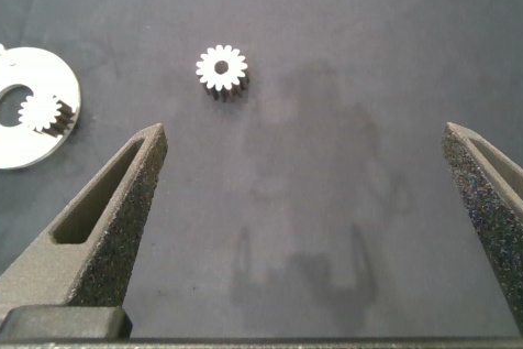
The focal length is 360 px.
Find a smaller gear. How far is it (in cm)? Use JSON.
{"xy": [44, 112], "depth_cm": 35.0}
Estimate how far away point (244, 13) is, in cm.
41.0
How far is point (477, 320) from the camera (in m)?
0.32
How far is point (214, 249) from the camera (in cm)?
34.6
